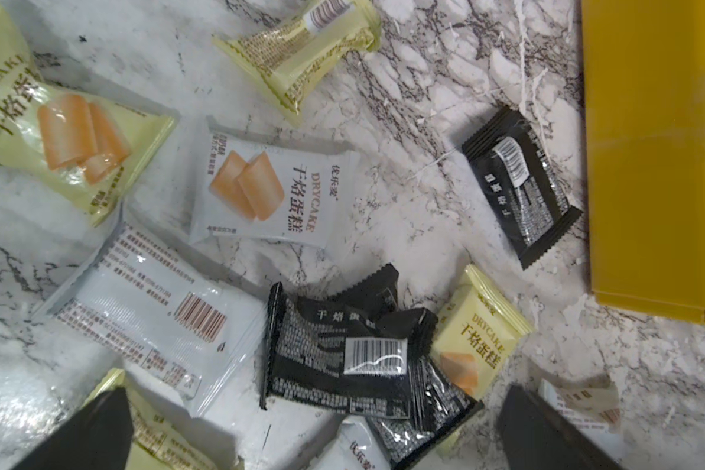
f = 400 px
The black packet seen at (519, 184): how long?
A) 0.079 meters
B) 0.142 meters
A
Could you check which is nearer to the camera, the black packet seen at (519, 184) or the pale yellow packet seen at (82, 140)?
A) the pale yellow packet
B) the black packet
A
